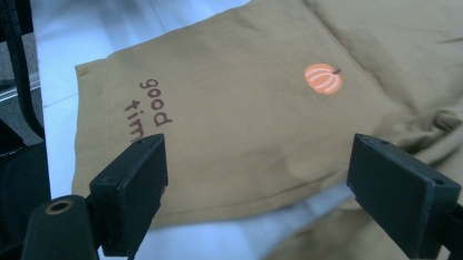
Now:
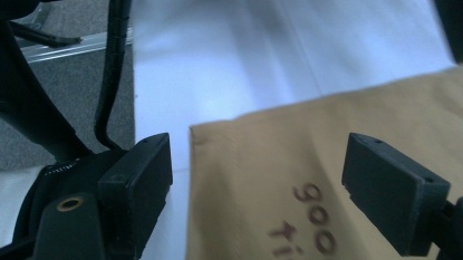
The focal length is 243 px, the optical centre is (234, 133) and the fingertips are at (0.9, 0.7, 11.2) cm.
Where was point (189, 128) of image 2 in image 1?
[74, 68]
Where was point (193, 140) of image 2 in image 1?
[77, 74]
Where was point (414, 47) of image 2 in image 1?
out of view
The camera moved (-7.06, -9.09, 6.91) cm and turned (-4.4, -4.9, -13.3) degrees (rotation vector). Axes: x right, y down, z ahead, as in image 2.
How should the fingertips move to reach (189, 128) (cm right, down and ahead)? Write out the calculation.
Match in image 1: (74, 68)
Lens distortion: small
Without the rotation = (74, 68) rotated by (4.4, 4.9, 13.3) degrees = (119, 19)
Disparity in y = 19 - 128 = -109 px
Pixels from centre = 19 - 133 = -114 px
Depth = (focal length * move down - pixels from centre * move ahead) / disparity = (243 * (-9.09) - (-114) * 6.91) / (-109) = (-2208.87 - (-787.74)) / (-109) = -1421.13 / (-109) = 13.0 cm
Right of the camera = (x - centre x) * depth / focal length = (189 - 234) * 13.0 / 243 = -2.4 cm
Down from the camera = (y - centre y) * depth / focal length = (128 - 133) * 13.0 / 243 = -0.3 cm
From the fingertips = (right, down, depth) - fingertips = (-2.4, -0.3, 13.0) - (0.9, 0.7, 11.2) = (-3.3, -1.0, 1.8) cm
If I closed now, would that point be between the fingertips? no
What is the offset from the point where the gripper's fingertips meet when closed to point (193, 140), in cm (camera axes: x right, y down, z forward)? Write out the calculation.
Match in image 1: (77, 74)
Lens distortion: small
Without the rotation = (77, 74) rotated by (4.4, 4.9, 13.3) degrees = (120, 25)
Disparity in y = 25 - 140 = -115 px
Pixels from centre = 25 - 133 = -108 px
Depth = (focal length * move down - pixels from centre * move ahead) / disparity = (243 * (-9.09) - (-108) * 6.91) / (-115) = (-2208.87 - (-746.28)) / (-115) = -1462.59 / (-115) = 12.7 cm
Right of the camera = (x - centre x) * depth / focal length = (193 - 234) * 12.7 / 243 = -2.1 cm
Down from the camera = (y - centre y) * depth / focal length = (140 - 133) * 12.7 / 243 = 0.4 cm
From the fingertips = (right, down, depth) - fingertips = (-2.1, 0.4, 12.7) - (0.9, 0.7, 11.2) = (-3.0, -0.3, 1.5) cm
If I closed now, would that point be between the fingertips? no
